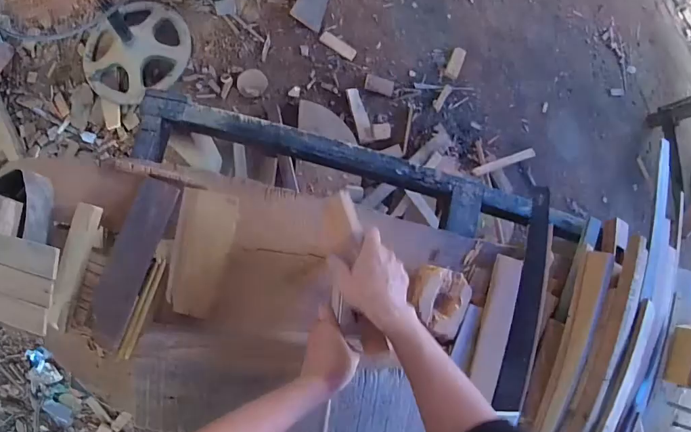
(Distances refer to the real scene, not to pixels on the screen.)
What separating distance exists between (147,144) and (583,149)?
1654 millimetres

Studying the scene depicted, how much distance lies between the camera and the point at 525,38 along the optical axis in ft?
5.142

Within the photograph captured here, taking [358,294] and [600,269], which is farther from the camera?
[600,269]

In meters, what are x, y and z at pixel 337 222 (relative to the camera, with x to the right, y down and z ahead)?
(-0.011, 0.009, 0.553)

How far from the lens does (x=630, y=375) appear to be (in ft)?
2.107

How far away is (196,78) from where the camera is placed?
4.082ft

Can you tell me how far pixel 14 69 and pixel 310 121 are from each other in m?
1.137

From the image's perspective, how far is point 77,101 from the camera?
1.181 meters

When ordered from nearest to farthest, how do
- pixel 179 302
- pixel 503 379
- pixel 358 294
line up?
pixel 358 294
pixel 179 302
pixel 503 379

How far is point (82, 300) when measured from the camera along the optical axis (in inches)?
21.29

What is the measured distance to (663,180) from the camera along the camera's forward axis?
753mm

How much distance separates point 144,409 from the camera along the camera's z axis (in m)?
0.490

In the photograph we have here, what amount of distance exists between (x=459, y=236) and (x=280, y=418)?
430 millimetres

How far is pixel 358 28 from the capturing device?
4.504ft

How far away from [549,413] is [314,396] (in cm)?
48.4

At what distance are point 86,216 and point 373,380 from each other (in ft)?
1.590

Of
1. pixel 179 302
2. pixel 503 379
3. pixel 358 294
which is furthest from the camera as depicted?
pixel 503 379

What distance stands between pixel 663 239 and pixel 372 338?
2.451ft

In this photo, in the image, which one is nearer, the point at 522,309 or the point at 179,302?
the point at 179,302

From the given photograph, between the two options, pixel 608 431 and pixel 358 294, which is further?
pixel 608 431

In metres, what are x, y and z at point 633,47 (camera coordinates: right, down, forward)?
(1.647, -0.899, 1.777)

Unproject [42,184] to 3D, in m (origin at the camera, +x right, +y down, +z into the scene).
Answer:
(-0.468, -0.048, 0.524)

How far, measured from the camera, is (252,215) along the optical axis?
0.605m
